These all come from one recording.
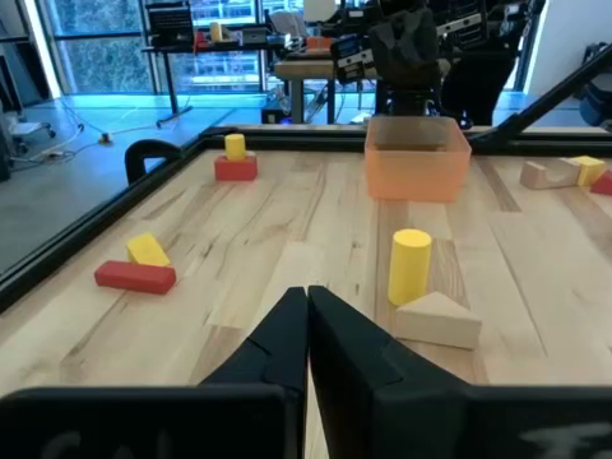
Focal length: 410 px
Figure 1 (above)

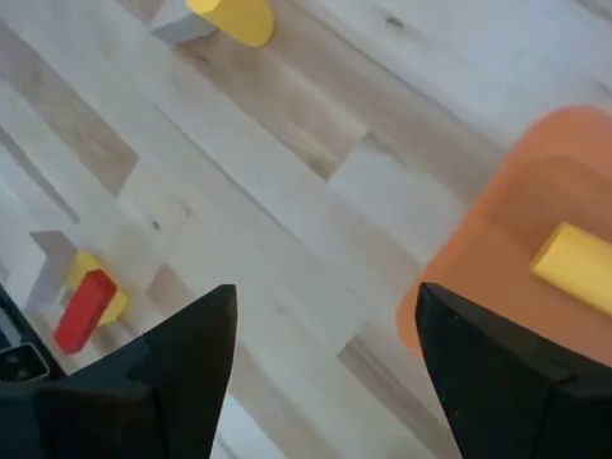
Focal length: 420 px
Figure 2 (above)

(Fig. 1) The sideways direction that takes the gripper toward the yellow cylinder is right.
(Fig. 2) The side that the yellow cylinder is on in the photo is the right.
